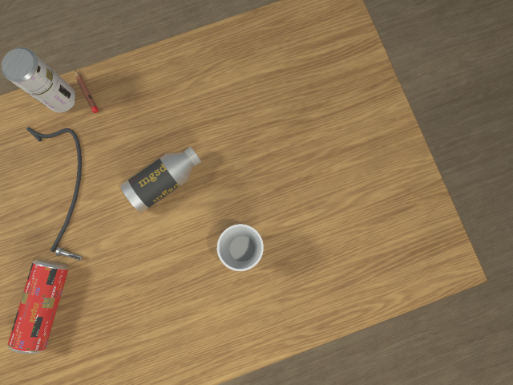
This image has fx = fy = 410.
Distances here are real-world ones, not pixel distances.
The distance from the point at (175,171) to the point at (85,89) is 23.3 centimetres.
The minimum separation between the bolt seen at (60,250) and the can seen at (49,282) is 1.0 centimetres.
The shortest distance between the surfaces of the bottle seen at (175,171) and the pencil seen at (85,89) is 14.3 centimetres.
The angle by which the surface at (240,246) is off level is 0 deg.
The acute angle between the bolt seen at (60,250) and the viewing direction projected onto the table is 70 deg.
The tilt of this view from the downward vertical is 9 deg.
